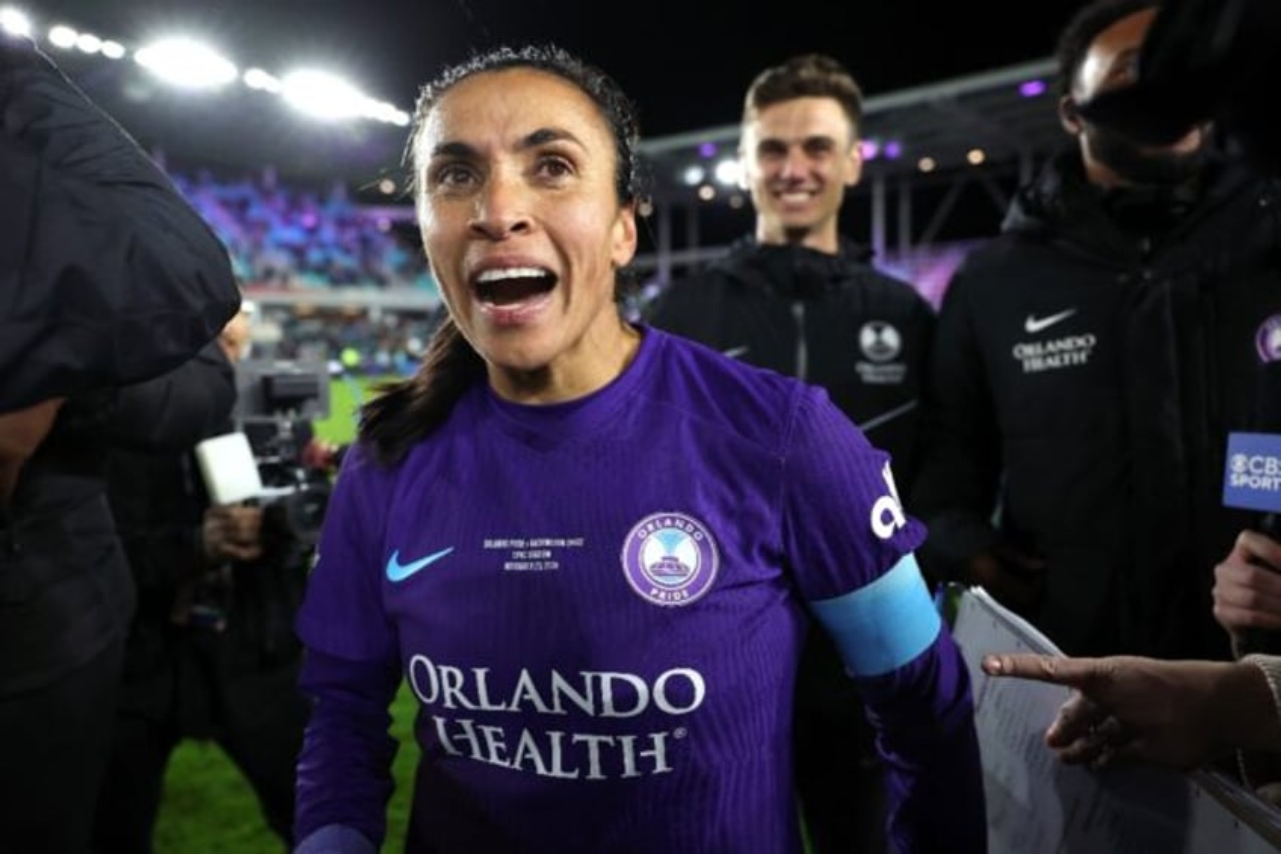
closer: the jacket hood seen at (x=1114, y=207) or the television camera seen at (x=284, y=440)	jacket hood
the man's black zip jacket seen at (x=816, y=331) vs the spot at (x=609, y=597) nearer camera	spot at (x=609, y=597)
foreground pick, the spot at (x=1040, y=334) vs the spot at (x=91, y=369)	spot at (x=91, y=369)
